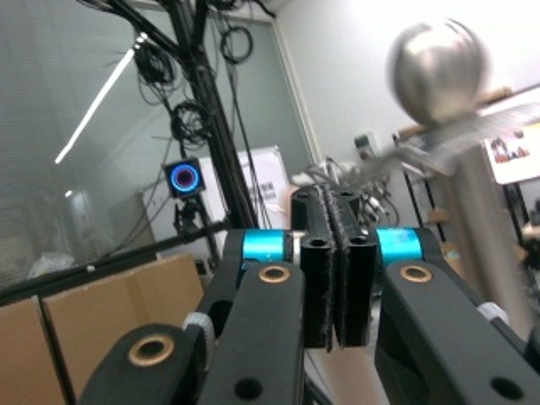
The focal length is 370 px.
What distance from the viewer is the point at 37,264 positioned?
238.3 cm

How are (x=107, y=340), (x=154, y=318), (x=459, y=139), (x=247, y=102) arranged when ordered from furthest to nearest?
(x=247, y=102), (x=154, y=318), (x=107, y=340), (x=459, y=139)

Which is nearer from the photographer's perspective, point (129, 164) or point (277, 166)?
point (277, 166)

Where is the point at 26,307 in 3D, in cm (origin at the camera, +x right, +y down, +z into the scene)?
(-108.8, 47.2, 166.9)

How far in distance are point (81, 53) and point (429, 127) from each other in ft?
10.689

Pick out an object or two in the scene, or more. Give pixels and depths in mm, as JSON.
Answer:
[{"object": "shiny ball", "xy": [439, 71], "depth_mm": 119}]

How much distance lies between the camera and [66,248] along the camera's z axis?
2.499 metres

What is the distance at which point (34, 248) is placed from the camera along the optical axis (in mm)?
2388

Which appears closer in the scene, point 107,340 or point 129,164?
point 107,340

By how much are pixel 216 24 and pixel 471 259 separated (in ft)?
5.454

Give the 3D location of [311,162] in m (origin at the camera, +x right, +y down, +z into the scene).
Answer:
(0.420, -0.400, 3.700)

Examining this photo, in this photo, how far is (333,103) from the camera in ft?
11.451

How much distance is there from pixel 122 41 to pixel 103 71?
1.122 ft

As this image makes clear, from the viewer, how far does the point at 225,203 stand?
1.525 metres

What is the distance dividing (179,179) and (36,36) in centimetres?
218.7

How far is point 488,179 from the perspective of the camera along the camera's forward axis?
0.400 feet

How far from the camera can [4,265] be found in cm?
227.8

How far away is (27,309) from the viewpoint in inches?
65.87
